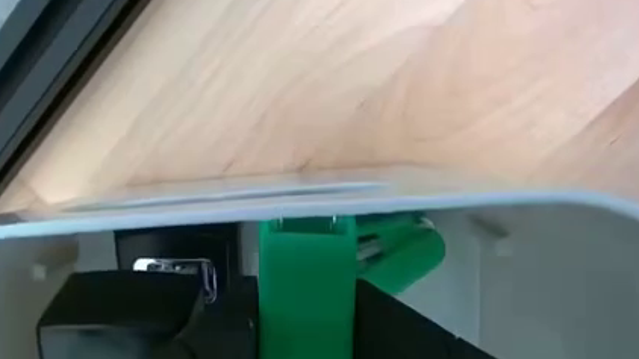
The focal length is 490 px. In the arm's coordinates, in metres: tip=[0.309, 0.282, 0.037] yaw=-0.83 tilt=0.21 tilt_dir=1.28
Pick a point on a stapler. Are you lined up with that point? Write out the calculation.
Stapler: at (305, 306)
Where the gripper would land: (296, 291)
Offset right in the picture ≈ 0.003 m
Offset up in the picture ≈ 0.006 m (measured in the arm's xy plane; from this camera angle, the point appears below the landing spot)
Picture right, in the arm's axes = (cos(yaw), sin(yaw)) = (cos(-0.83), sin(-0.83)) = (0.675, -0.738)
Picture up, in the arm's axes = (-sin(yaw), cos(yaw)) = (0.738, 0.675)
Move = offset right · picture right + offset up · picture up = 0.003 · (0.675, -0.738) + 0.006 · (0.738, 0.675) = (0.006, 0.002) m
New position = tip + move = (0.309, 0.282) + (0.006, 0.002) = (0.315, 0.284) m
Distance to move = √(0.006² + 0.002²) = 0.006 m
Lined up (within 0.02 m)? 0.006 < 0.02, so yes
